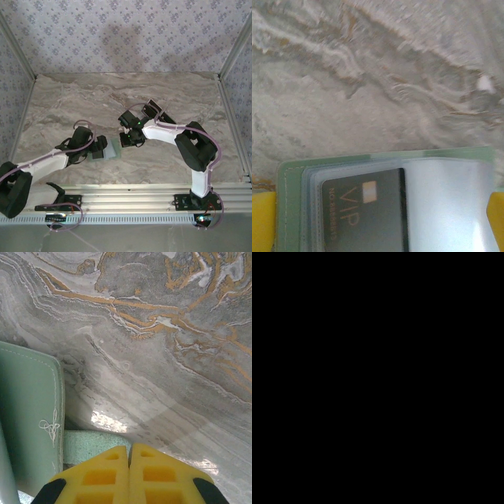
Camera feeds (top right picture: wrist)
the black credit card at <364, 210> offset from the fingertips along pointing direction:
8 millimetres
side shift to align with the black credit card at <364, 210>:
10 millimetres left
